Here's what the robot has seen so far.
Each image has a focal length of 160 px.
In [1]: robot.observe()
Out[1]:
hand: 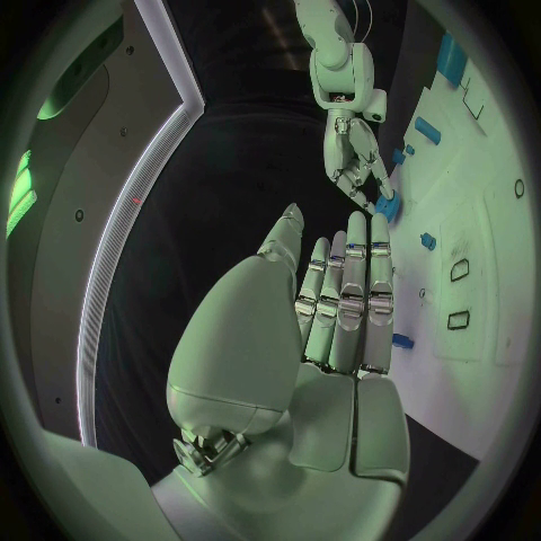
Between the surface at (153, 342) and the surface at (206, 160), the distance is 1055 millimeters.
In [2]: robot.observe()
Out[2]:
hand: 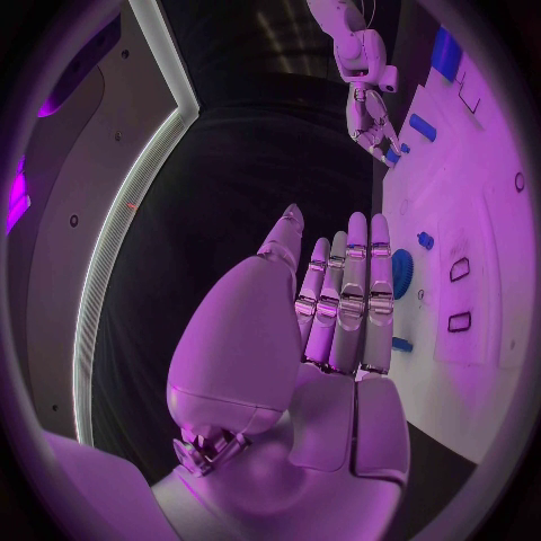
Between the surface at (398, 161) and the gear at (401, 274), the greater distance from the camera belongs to the surface at (398, 161).
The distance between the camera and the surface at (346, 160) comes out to 772 millimeters.
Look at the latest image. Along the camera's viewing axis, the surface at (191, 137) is 1085 millimeters out.
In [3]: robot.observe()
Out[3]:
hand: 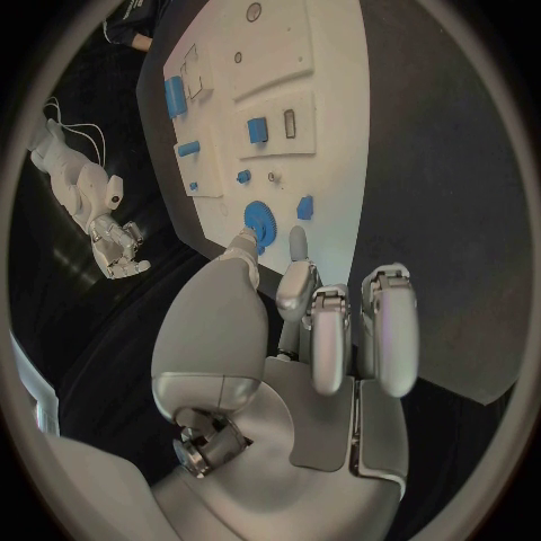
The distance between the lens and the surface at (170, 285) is 901 millimeters.
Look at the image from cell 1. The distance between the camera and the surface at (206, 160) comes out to 956 millimeters.
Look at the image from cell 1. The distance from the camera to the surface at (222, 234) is 793 millimeters.
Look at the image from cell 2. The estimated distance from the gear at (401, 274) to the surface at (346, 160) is 819 millimeters.
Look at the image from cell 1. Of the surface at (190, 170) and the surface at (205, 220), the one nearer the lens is the surface at (205, 220).
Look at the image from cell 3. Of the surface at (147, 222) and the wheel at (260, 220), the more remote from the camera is the surface at (147, 222).
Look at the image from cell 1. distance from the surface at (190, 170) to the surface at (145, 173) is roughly 485 millimeters
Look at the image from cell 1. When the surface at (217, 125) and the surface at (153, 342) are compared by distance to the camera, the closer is the surface at (153, 342).
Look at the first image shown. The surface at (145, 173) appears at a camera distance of 941 millimeters.
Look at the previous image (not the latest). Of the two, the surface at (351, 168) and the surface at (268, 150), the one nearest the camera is the surface at (351, 168).
